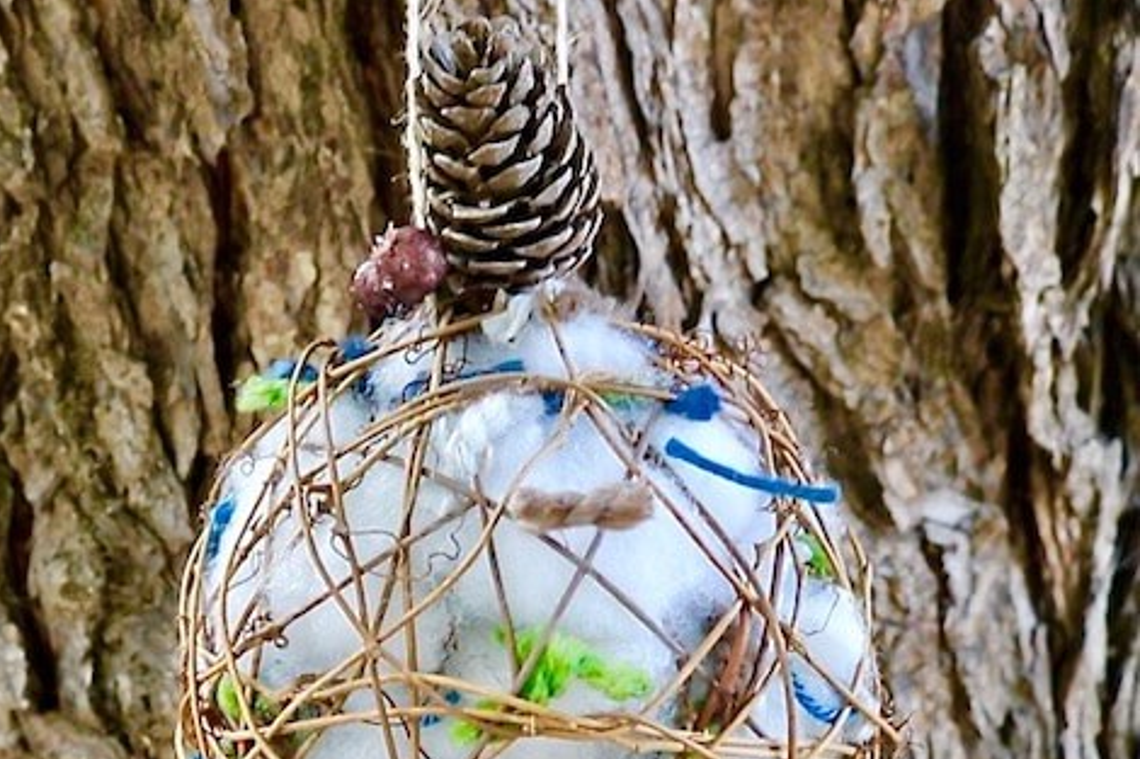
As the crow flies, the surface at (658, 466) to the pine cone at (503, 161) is 5.1cm.
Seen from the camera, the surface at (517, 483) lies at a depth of 37.3cm.
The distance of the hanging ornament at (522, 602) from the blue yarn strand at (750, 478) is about 3.8cm.
